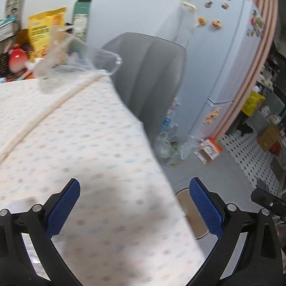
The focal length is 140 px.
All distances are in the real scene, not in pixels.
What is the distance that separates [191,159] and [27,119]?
127.4 cm

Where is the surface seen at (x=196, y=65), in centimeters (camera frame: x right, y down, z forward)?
(40.3, -56.5, 84.6)

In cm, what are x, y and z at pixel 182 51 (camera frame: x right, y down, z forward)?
(17.9, -38.9, 48.2)

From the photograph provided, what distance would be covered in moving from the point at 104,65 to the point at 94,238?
46.8cm

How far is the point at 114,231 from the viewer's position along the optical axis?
6.01 inches

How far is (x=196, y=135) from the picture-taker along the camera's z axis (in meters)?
1.129

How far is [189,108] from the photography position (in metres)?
1.058

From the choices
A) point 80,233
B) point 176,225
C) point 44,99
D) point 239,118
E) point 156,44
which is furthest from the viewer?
point 239,118

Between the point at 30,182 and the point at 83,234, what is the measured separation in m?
0.118

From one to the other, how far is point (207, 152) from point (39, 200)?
1304mm

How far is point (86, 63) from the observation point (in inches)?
14.43

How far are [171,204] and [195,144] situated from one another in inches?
35.35

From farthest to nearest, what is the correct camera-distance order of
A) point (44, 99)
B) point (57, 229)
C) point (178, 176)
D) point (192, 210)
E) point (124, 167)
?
point (178, 176) > point (192, 210) > point (44, 99) > point (124, 167) > point (57, 229)

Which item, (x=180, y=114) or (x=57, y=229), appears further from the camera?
(x=180, y=114)

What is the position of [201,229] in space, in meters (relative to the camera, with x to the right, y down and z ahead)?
(0.284, 0.406, 0.514)

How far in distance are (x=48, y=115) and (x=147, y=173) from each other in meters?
0.252

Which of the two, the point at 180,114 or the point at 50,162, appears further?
the point at 180,114

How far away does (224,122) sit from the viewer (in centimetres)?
122.3

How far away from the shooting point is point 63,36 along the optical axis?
205 mm

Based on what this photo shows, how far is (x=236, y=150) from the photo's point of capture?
152.5 centimetres

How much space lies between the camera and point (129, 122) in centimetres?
29.8

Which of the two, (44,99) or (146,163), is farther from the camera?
(44,99)

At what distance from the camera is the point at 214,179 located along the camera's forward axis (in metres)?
1.154
